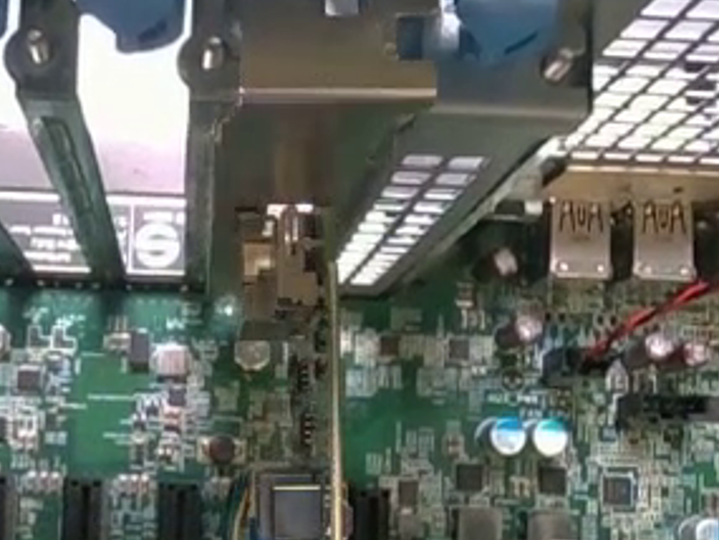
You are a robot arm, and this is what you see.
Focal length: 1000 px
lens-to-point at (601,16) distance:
14.6 cm
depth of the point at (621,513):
23.0 cm
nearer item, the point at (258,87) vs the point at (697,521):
the point at (258,87)
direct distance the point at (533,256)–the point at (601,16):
8.8 cm
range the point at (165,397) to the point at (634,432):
10.6 cm
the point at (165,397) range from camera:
21.8 cm
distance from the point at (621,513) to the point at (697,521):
1.5 cm
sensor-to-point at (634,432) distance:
23.4 cm
